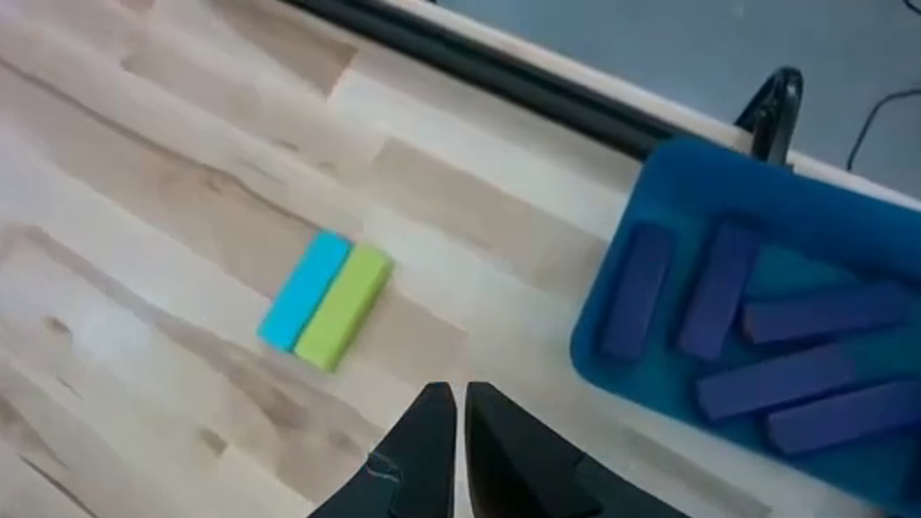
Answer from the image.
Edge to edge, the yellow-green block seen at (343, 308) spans 0.03 metres.
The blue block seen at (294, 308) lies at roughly 0.35 metres from the camera.
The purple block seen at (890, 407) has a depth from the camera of 0.28 metres.
